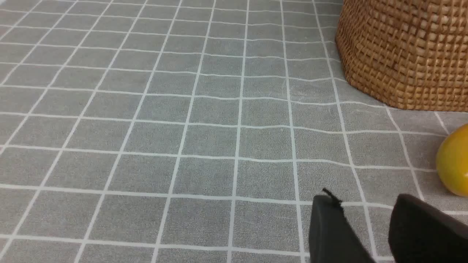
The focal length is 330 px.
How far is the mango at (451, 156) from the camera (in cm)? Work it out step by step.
True size ≈ 4.5 cm
Endpoints: (451, 132), (451, 192)
Size in pixels = 192 - 132 = 60 px
Distance = focal length * true size / size in pixels = 330 * 4.5 / 60 = 24.8 cm
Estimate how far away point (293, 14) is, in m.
0.459
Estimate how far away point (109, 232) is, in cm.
22.7
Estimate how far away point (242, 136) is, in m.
0.293
